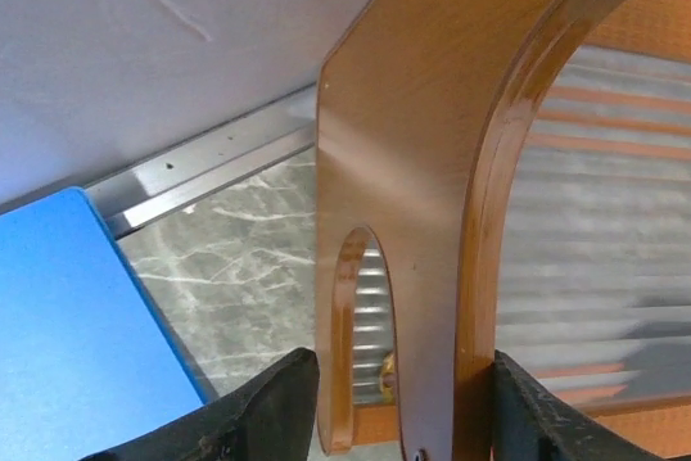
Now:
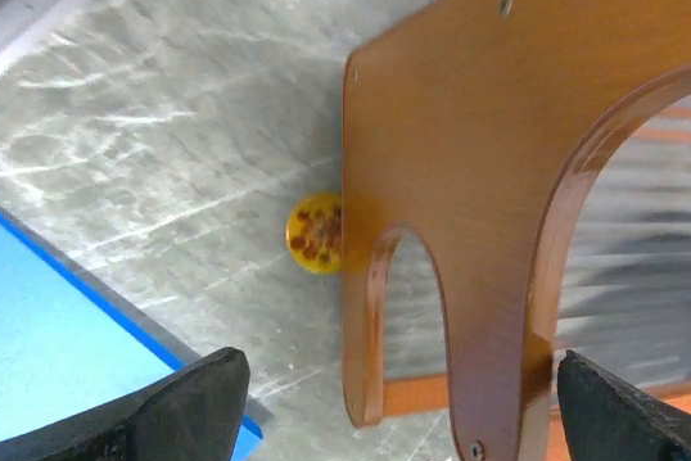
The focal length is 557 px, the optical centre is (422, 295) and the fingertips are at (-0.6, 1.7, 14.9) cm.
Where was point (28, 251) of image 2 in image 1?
[168, 348]
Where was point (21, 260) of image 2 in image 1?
[157, 354]
